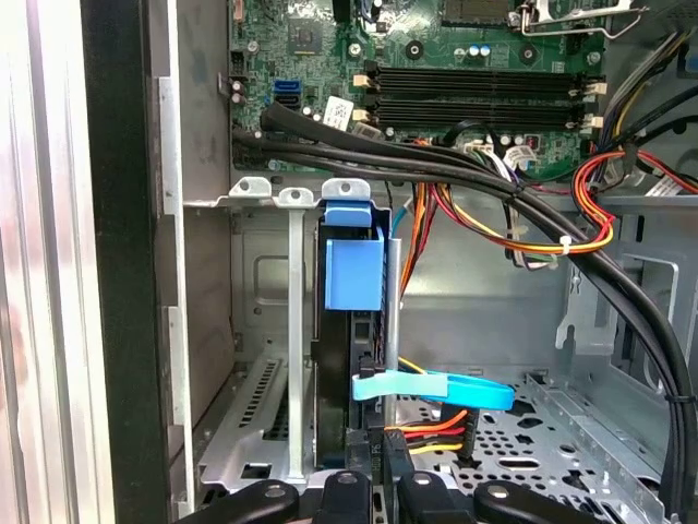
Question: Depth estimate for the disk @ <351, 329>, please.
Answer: Seen from the camera, the disk @ <351, 329> lies at a depth of 168 millimetres.

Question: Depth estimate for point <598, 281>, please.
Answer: Seen from the camera, point <598, 281> lies at a depth of 220 millimetres.

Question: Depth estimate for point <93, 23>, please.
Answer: Seen from the camera, point <93, 23> lies at a depth of 130 millimetres.

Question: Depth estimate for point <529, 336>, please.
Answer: Seen from the camera, point <529, 336> lies at a depth of 329 millimetres.

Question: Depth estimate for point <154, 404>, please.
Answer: Seen from the camera, point <154, 404> lies at a depth of 149 millimetres.

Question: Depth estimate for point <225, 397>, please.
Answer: Seen from the camera, point <225, 397> lies at a depth of 263 millimetres.

